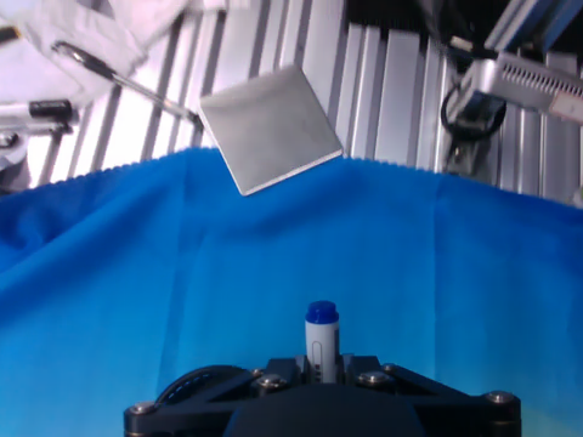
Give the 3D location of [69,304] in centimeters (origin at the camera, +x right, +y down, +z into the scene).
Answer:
(-17.8, 6.9, 46.1)

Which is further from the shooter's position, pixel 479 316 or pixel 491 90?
pixel 479 316

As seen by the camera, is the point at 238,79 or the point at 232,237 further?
the point at 238,79

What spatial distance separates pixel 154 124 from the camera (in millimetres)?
508

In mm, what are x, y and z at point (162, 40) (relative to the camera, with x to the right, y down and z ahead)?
(-121, -168, 529)

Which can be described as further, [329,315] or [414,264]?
[414,264]

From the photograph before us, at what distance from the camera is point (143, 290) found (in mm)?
464

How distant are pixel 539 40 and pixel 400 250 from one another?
20.4 cm

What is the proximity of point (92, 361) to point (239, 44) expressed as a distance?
0.310 metres

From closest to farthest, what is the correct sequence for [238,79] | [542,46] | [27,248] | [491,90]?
[491,90] → [542,46] → [27,248] → [238,79]

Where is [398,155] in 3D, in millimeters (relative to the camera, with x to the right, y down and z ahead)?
(100, -58, 502)

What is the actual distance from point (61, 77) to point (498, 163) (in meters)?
0.409

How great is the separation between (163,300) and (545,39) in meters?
0.347

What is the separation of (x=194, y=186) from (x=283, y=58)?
153 mm

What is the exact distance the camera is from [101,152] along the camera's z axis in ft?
1.641

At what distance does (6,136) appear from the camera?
19.53 inches

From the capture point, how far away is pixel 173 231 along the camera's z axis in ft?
1.557

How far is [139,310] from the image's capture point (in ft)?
1.510

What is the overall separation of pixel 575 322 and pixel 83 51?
1.640 ft

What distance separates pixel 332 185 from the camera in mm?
486

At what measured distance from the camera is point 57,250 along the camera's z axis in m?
0.458

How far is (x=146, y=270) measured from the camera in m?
0.468

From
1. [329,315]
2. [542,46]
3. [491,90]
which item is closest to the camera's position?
[329,315]
